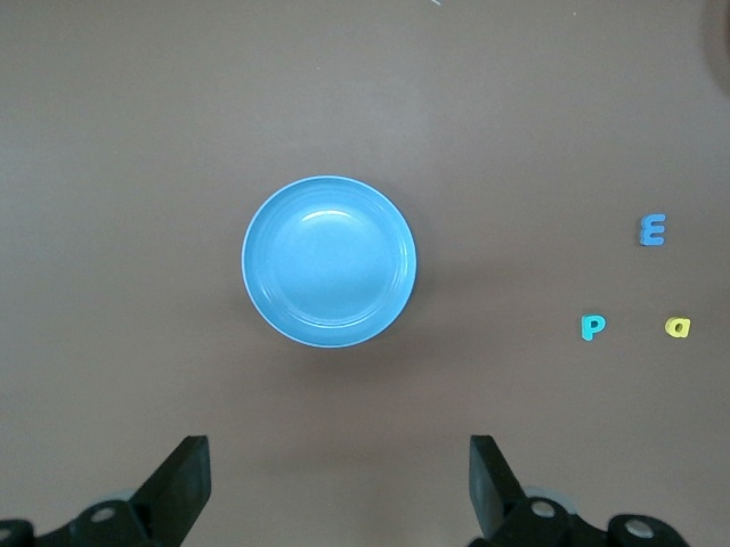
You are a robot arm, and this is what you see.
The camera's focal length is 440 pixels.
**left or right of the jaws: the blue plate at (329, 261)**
Left

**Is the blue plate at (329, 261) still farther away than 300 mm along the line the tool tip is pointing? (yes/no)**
Yes

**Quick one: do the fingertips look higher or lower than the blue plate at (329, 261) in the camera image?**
Lower

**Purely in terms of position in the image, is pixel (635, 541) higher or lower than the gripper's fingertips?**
Lower

